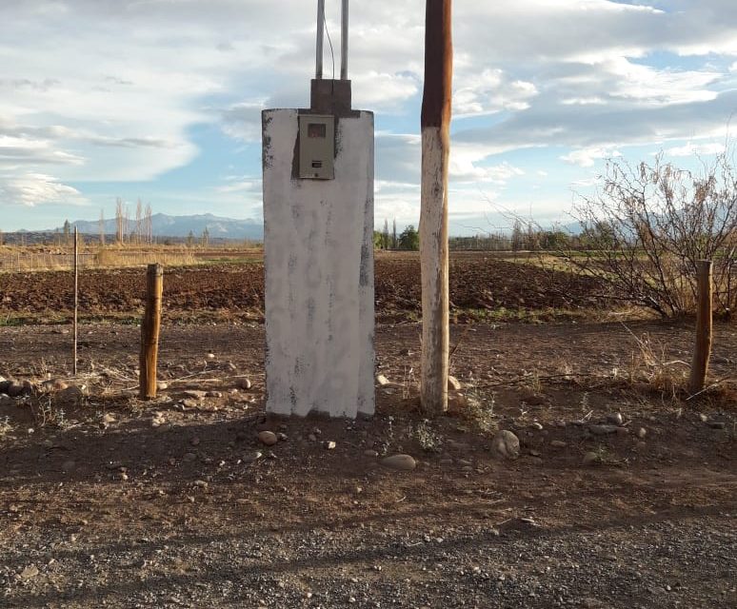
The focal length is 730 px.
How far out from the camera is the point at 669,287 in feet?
40.2

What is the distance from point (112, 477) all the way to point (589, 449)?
3470 mm

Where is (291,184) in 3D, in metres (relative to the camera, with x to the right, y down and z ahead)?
(-0.58, -0.92, 5.54)

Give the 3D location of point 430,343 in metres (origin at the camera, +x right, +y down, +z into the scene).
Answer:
(0.50, 0.31, 5.84)

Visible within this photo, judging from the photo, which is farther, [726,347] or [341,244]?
[726,347]

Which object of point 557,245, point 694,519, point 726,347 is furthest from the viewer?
point 557,245

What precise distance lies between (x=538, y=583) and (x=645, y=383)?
4.22m

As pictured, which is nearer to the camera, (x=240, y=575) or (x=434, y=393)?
(x=240, y=575)

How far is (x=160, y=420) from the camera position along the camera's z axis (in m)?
5.87

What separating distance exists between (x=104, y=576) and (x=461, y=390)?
13.1 feet

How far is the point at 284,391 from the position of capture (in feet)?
18.7

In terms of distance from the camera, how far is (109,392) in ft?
21.3

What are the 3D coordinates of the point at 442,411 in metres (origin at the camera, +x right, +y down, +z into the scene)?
(0.61, 0.88, 5.98)

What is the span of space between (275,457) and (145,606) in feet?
6.80

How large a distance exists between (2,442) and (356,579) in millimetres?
3481

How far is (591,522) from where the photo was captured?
163 inches

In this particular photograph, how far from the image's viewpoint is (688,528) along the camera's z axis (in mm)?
4066

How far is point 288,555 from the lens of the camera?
12.1ft

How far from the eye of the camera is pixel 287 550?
376 centimetres

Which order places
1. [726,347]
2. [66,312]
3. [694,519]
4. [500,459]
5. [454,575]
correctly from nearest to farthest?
[454,575]
[694,519]
[500,459]
[726,347]
[66,312]

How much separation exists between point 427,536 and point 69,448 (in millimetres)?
2925

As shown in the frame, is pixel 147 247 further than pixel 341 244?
Yes

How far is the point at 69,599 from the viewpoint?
321 cm
